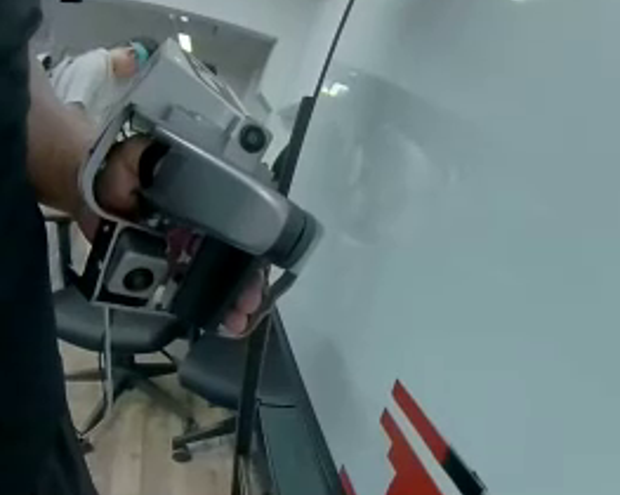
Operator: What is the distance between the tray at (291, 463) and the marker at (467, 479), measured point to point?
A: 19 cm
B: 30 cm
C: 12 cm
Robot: A
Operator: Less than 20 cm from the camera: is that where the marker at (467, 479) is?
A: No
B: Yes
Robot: B
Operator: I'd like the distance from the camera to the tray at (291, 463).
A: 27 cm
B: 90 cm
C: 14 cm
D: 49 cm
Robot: A
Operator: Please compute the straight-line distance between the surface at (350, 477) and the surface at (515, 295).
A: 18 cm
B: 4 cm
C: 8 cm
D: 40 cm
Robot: A
